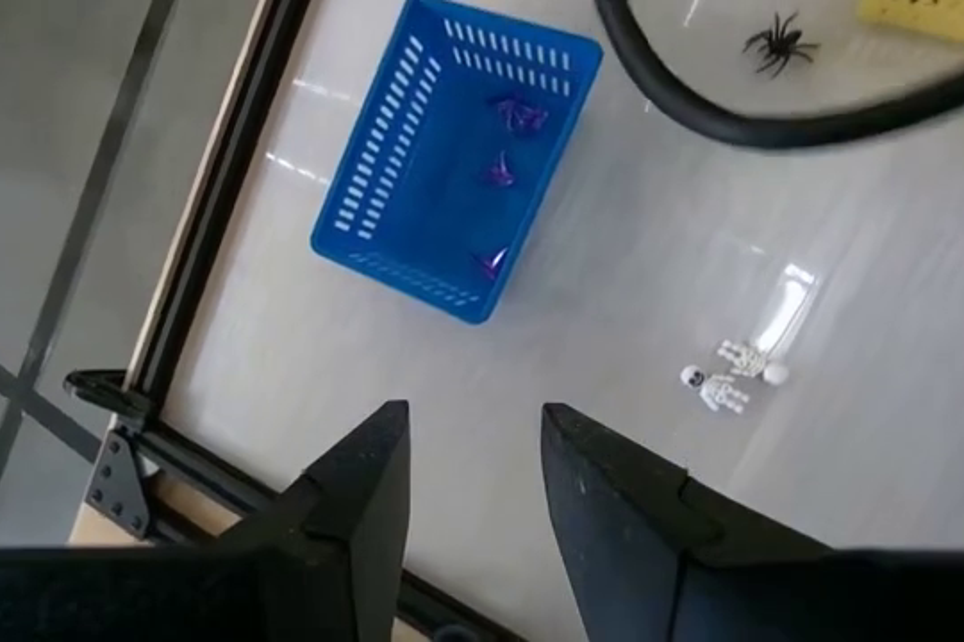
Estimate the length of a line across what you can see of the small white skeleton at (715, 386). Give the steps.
Real size: about 3.4 cm
Edges: (693, 366), (741, 411)
Size in the image = sqrt((741 - 693)^2 + (411 - 366)^2) = 66 px
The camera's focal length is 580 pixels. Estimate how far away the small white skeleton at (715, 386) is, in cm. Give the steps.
Depth = focal length * real size / size in the image = 580 * 3.4 / 66 = 29.9 cm
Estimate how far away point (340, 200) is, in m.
0.332
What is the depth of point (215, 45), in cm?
145.3
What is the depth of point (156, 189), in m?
1.510
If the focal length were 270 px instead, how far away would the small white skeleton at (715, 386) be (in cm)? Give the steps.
Depth = focal length * real size / size in the image = 270 * 3.4 / 66 = 13.9 cm
